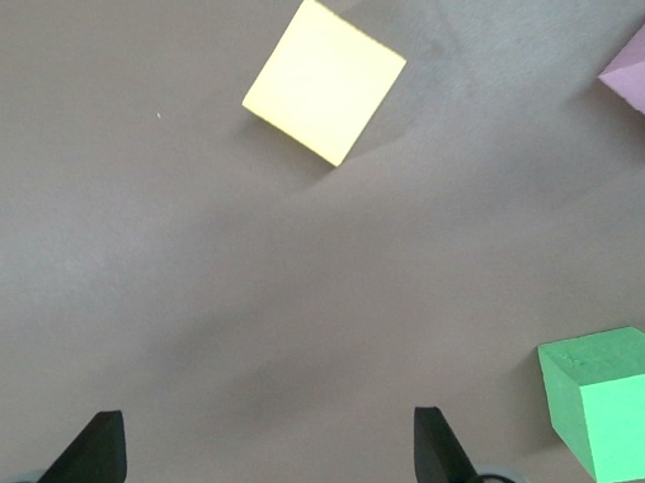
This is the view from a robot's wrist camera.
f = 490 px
With respect to the gripper tips, the lateral displacement of the yellow block @ (325,81) is 2 cm to the right.
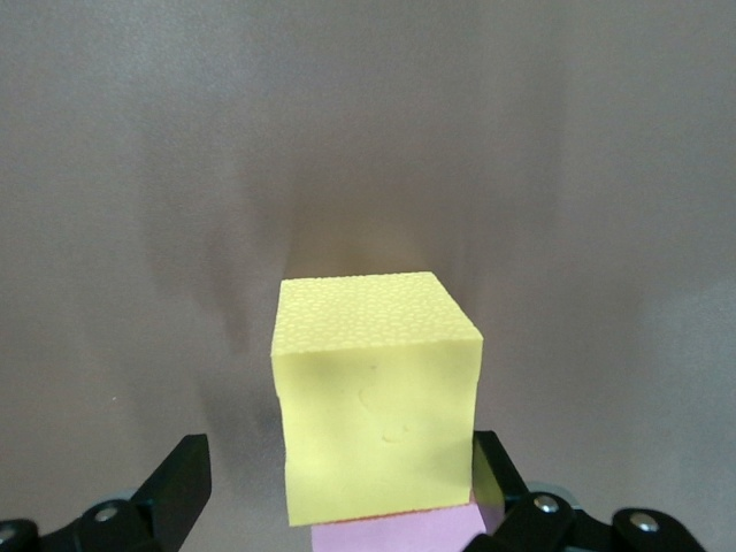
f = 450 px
With respect to the gripper tips, the lateral displacement of the pink block @ (397,535) is 2 cm to the right.
